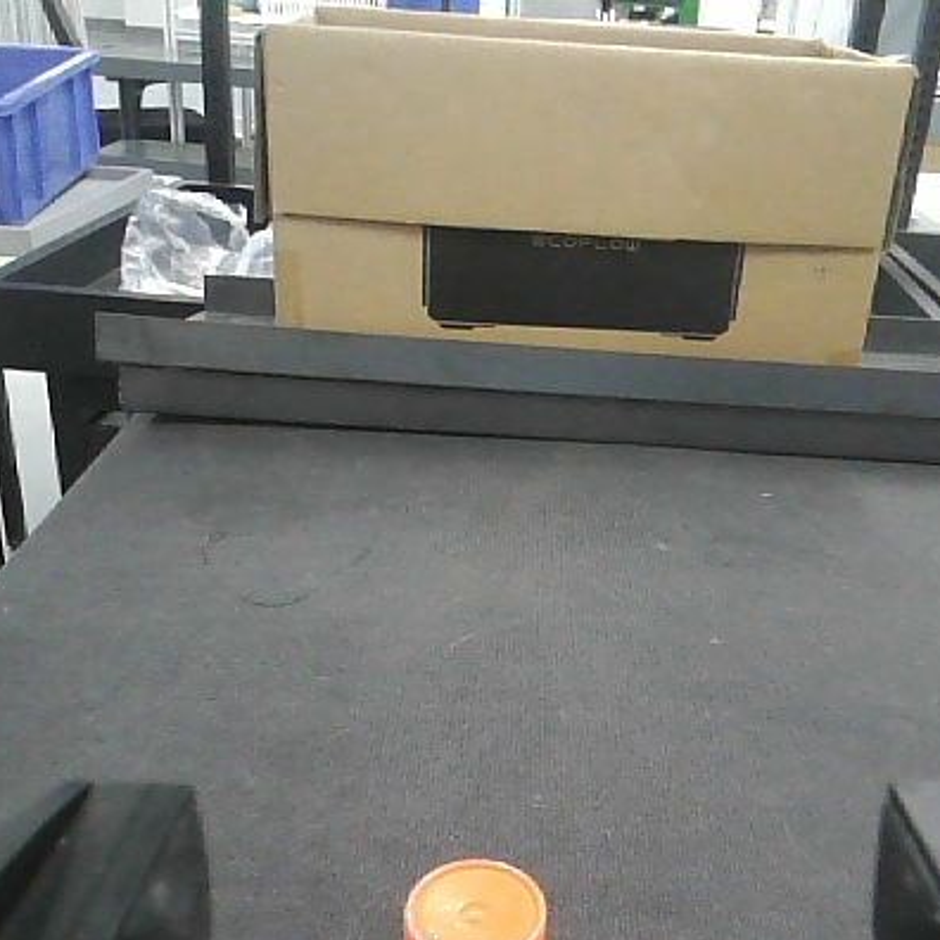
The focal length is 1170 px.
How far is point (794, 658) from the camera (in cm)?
65.9
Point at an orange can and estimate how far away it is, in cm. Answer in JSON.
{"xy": [475, 915], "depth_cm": 37.0}
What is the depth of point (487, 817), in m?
0.525
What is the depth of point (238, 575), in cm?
70.5
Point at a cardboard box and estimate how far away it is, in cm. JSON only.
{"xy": [618, 188], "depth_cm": 84.5}
